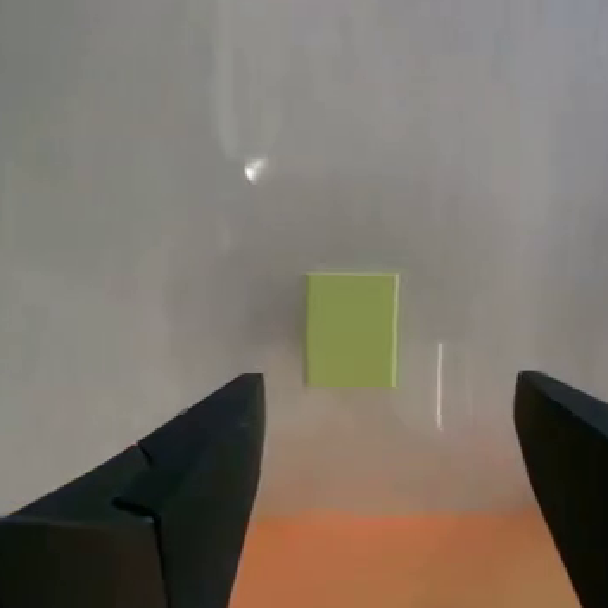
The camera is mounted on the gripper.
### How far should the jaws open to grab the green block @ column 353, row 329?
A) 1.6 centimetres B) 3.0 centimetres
B

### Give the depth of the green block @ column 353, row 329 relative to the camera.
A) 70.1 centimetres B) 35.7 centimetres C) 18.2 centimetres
C

